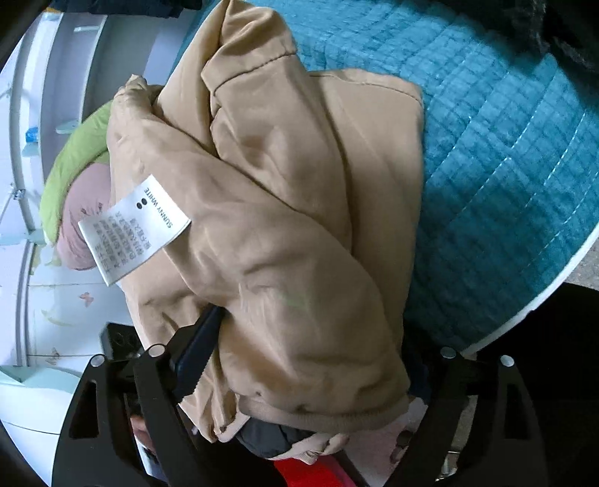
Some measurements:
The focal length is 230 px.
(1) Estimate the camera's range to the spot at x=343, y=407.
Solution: Close to 7.1 cm.
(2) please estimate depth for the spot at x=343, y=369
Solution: Around 7.7 cm.
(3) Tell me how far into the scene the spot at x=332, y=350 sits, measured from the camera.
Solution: Roughly 7.6 cm from the viewpoint.
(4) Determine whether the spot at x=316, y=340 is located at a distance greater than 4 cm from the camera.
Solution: yes
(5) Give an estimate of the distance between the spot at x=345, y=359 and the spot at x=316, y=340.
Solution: Looks like 1.5 cm.
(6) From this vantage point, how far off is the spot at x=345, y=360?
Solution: 7.7 cm, roughly.
